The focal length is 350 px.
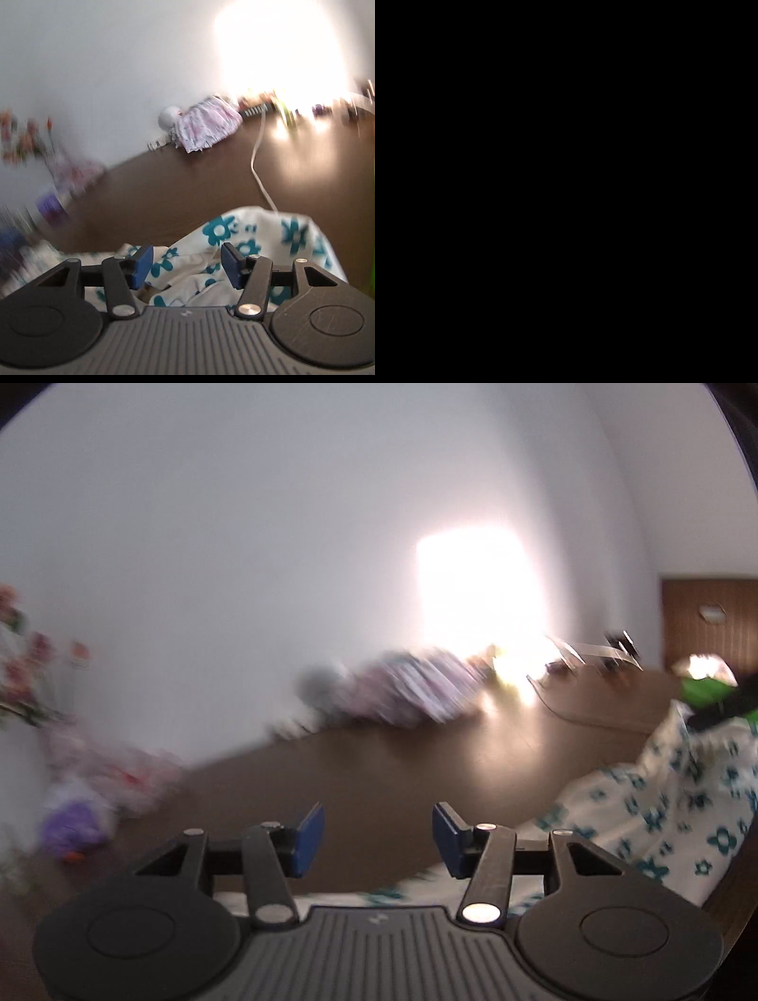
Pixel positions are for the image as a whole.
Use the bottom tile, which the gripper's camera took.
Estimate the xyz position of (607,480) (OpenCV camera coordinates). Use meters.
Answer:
(0.850, -0.940, 0.896)

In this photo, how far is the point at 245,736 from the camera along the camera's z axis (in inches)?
32.09

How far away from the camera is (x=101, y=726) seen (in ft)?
2.265

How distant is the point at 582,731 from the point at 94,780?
32.69 inches

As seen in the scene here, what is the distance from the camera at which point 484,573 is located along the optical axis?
88.5 centimetres

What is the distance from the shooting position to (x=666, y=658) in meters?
0.787

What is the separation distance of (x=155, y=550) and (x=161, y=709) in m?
0.388

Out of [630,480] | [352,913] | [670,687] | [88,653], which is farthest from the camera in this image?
[630,480]

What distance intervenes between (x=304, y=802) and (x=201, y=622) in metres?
0.543

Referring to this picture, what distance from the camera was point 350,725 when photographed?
0.748 metres

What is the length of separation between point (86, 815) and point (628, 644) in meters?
1.116

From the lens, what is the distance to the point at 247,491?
2.211ft

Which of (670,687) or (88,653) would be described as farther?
(88,653)

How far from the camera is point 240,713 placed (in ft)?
2.622

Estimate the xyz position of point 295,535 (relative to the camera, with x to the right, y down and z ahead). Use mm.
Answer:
(-207, -461, 735)

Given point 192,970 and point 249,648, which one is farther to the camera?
point 249,648

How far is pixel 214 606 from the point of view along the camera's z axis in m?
0.723

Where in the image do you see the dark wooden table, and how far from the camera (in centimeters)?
[379,771], 48.2 centimeters
